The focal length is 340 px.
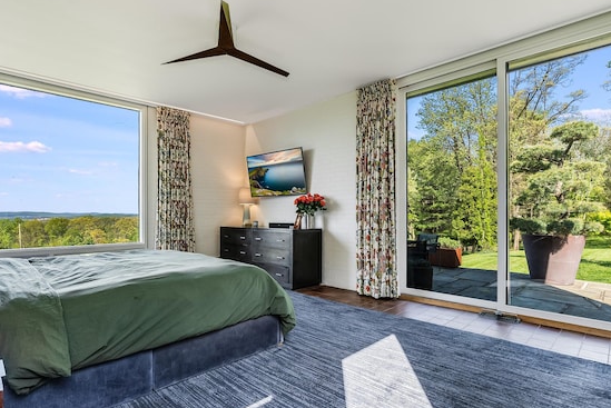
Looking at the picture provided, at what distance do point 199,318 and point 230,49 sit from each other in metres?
2.15

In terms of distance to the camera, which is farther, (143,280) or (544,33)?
(544,33)

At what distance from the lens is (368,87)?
14.6ft

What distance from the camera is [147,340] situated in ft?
5.86

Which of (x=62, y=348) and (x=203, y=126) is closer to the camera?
(x=62, y=348)

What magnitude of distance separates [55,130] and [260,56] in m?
2.98

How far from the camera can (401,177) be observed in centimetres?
436

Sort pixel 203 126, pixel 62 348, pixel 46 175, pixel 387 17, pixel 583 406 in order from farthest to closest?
pixel 203 126, pixel 46 175, pixel 387 17, pixel 583 406, pixel 62 348

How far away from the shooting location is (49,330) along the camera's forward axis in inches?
57.8

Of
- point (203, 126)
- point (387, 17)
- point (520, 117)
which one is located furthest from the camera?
point (203, 126)

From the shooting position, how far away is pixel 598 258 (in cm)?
313

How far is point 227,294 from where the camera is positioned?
7.19ft

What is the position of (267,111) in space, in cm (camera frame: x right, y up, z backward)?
(-63, 151, -554)

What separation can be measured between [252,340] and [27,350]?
4.39 ft

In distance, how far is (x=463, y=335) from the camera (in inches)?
115

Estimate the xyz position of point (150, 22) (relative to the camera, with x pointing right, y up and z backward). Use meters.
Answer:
(-1.35, 1.58, -2.93)

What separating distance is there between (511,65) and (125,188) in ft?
16.8

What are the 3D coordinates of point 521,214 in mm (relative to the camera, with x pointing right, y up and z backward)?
(2188, -107, -3489)

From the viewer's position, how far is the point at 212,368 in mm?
2161

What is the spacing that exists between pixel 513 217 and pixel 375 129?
6.08ft

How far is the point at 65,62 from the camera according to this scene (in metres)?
3.64

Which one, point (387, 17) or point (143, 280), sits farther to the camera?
point (387, 17)

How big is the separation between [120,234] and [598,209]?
5.58 metres
